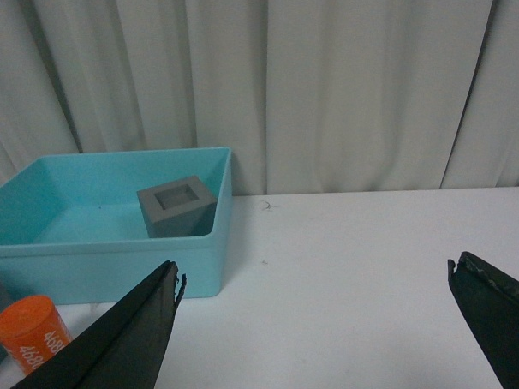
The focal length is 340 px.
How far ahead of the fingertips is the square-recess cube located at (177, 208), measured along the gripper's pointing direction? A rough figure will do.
Something like 0.30 meters.
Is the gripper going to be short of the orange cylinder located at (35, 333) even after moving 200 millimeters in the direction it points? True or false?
false
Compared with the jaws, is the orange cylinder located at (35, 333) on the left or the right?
The answer is left.
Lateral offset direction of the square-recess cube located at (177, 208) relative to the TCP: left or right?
Easy: left.
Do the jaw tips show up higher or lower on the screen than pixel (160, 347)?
The jaw tips are higher in the image.
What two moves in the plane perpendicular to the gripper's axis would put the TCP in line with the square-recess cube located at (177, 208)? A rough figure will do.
You'd move 0.14 meters left and 0.18 meters down.
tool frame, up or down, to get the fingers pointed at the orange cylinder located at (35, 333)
Move the gripper down.
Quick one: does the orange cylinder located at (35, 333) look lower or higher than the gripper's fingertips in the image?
In the image, the orange cylinder located at (35, 333) appears lower than the gripper's fingertips.
